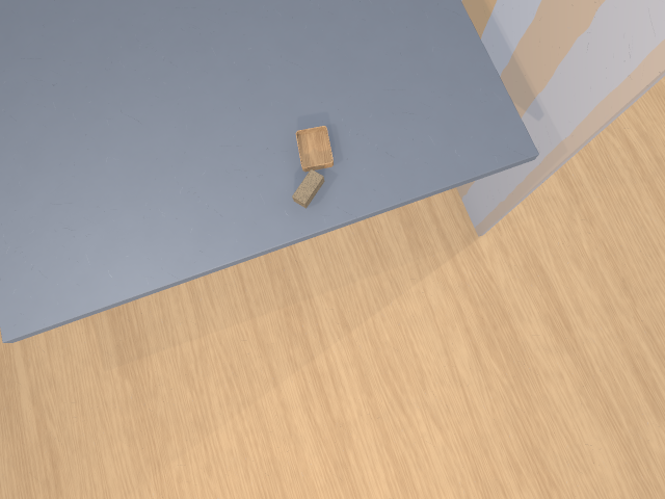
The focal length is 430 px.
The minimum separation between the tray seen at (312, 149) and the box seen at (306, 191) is 0.3 in.
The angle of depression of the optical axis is 77 degrees.
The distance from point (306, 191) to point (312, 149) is 4.2 in.
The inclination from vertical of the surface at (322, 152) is 90 degrees.
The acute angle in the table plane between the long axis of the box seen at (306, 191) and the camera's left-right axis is 57 degrees.
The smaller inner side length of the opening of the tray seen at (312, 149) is 2.4 in.
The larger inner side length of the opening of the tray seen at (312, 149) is 3.2 in.
